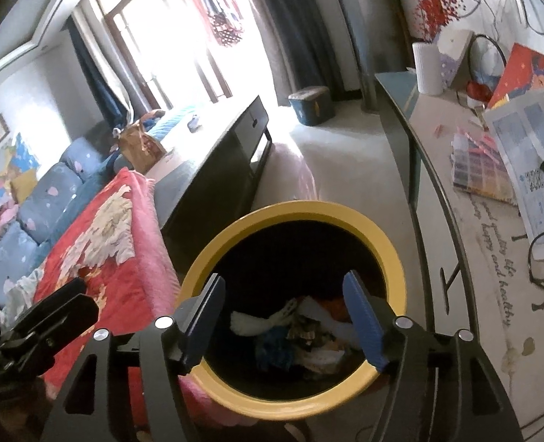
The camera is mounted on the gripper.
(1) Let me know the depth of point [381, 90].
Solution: 30.8 in
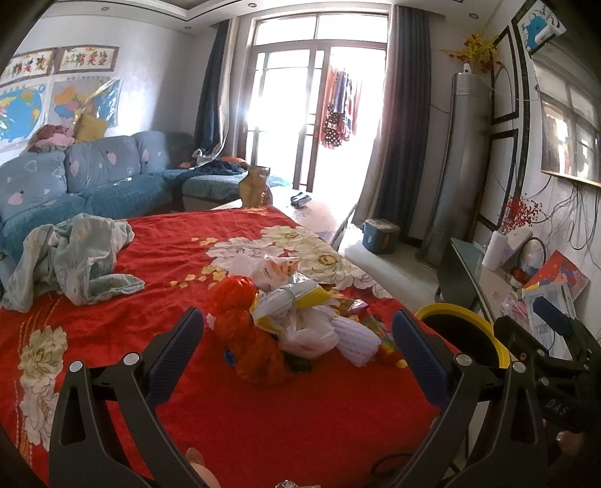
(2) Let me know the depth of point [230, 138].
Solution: 101.3 in
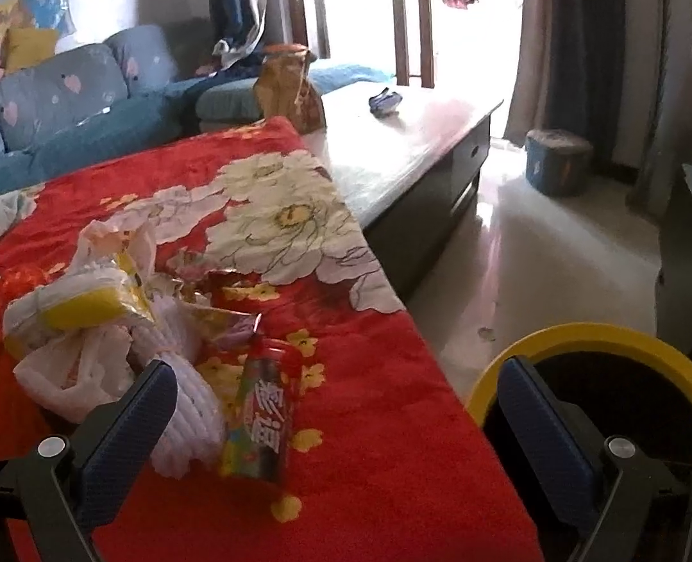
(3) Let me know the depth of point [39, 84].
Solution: 66.9 in
